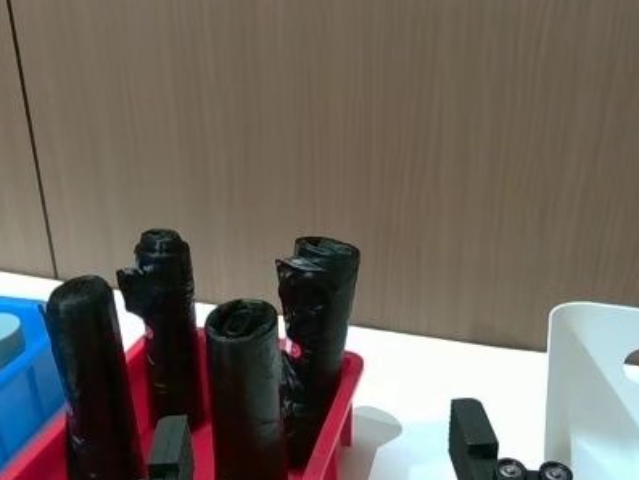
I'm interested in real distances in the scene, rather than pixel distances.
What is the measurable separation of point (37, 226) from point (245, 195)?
0.893 feet

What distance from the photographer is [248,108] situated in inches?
23.88

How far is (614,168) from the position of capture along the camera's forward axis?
53.2 cm

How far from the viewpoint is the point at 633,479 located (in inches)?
17.88

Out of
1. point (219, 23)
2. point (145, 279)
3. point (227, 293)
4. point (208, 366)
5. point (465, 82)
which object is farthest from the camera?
point (227, 293)

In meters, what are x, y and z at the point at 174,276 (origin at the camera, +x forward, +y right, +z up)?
(0.450, -0.103, -0.026)

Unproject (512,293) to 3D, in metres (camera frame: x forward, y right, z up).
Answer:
(0.603, 0.182, -0.051)

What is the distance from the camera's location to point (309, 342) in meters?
0.44

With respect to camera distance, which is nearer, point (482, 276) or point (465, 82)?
point (465, 82)

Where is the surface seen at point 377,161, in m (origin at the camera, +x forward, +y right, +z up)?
(0.590, 0.054, 0.073)

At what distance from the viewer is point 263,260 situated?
66.7 cm

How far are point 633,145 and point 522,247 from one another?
0.416ft

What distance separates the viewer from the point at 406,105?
0.56 metres

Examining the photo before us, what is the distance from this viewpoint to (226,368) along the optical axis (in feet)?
1.09

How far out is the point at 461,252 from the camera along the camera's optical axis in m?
0.60

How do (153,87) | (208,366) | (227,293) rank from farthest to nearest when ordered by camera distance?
1. (227,293)
2. (153,87)
3. (208,366)

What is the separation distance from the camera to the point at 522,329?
61.5 centimetres

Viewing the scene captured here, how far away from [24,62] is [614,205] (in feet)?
1.95

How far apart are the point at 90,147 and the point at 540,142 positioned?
1.486ft

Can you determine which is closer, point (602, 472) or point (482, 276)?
point (602, 472)

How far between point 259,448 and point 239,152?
1.121ft

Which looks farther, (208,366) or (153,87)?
(153,87)

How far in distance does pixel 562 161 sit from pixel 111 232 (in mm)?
474
